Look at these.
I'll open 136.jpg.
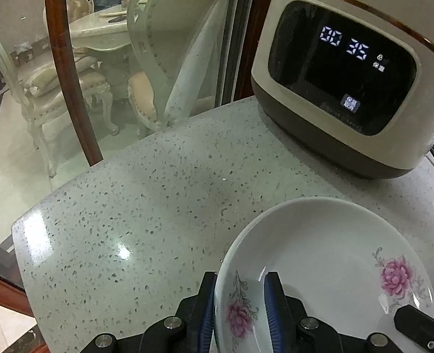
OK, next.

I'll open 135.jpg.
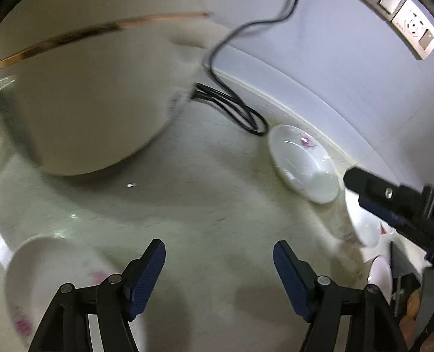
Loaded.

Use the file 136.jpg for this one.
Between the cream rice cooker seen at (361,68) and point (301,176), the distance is 11 cm.
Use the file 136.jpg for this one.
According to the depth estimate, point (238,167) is 20 cm from the camera.
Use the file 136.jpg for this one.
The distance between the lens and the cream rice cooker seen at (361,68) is 12 cm.
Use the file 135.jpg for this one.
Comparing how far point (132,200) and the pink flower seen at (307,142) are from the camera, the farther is the pink flower seen at (307,142).
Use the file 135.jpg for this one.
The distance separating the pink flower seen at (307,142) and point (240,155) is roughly 14 cm.
